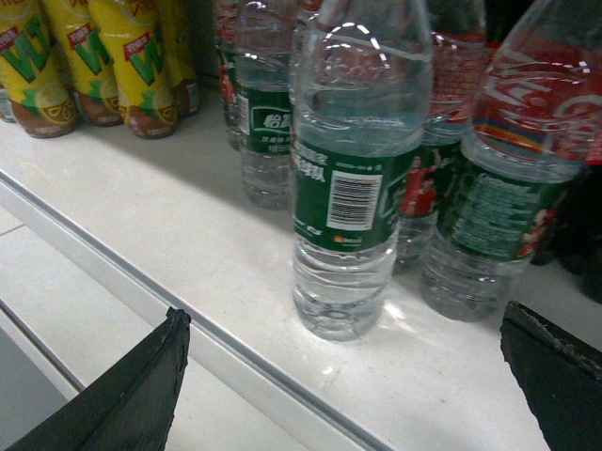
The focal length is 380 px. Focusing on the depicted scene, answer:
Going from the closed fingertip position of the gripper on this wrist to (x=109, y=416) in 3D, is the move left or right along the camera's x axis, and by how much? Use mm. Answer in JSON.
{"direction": "left", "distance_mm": 43}

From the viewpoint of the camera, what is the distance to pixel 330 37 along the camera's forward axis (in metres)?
0.151

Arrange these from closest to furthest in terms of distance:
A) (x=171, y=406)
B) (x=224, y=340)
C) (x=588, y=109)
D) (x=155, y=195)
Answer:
1. (x=171, y=406)
2. (x=588, y=109)
3. (x=224, y=340)
4. (x=155, y=195)

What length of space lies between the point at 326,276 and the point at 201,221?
18.0 cm

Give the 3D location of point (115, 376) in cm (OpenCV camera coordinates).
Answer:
(-3.8, 2.8, 7.4)

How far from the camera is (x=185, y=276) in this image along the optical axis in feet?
0.954

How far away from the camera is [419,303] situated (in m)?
0.278

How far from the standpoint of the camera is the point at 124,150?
1.469ft

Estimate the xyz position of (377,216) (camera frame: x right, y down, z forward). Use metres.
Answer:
(0.033, -0.008, 0.179)

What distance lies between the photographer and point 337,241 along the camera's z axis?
0.613 ft

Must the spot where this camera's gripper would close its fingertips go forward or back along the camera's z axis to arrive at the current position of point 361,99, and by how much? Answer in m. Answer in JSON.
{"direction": "forward", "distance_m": 0.049}

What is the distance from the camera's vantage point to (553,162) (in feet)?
0.605

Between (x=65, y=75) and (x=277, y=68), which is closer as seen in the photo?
(x=277, y=68)

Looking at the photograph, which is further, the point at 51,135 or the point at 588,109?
the point at 51,135

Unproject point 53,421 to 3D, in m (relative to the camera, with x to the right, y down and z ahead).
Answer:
(-0.043, 0.032, 0.064)

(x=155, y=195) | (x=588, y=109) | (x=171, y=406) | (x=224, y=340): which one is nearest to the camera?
(x=171, y=406)

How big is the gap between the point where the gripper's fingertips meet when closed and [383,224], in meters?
0.092

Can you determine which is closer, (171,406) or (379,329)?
(171,406)

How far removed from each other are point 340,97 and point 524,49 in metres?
0.098

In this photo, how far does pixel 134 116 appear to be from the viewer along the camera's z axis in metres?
0.445

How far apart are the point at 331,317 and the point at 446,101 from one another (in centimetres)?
14.2

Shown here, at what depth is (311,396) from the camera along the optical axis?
22.2 centimetres

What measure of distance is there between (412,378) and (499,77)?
0.177m

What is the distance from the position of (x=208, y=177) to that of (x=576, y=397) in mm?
382

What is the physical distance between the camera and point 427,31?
151 millimetres

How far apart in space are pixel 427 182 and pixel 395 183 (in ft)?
0.245

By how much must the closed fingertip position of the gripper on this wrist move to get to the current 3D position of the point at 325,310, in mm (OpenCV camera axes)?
(2, 24, 127)
